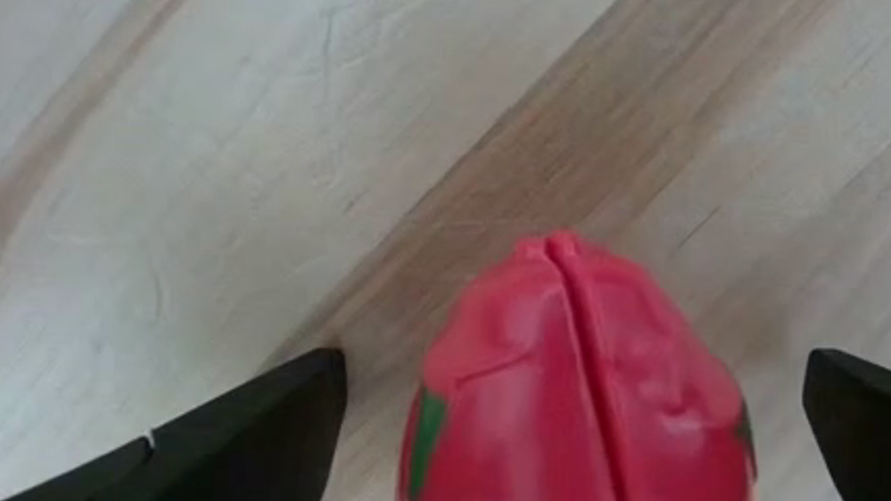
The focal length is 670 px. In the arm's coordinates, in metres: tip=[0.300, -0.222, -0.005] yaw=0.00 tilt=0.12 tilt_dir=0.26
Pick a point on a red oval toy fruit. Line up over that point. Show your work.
Red oval toy fruit: at (573, 493)
Spot straight below the gripper: (578, 386)
Gap right in the picture ~ -0.008 m
Gap up in the picture ~ 0.007 m (measured in the arm's xy plane; from this camera angle, the point appears below the landing spot)
Picture right, in the arm's axes = (cos(yaw), sin(yaw)) = (cos(0.00), sin(0.00)) = (1.000, 0.000)
Picture up, in the arm's axes = (-sin(yaw), cos(yaw)) = (0.000, 1.000)
Move = gap right * picture right + gap up * picture up = -0.008 * (1.000, 0.000) + 0.007 * (0.000, 1.000) = (-0.008, 0.007) m
New position = tip + move = (0.300, -0.222) + (-0.008, 0.007) = (0.292, -0.215) m
Length of the move = sqrt((-0.008)**2 + 0.007**2) = 0.011 m
Lined up already (within 0.02 m)? 0.011 < 0.02, so yes
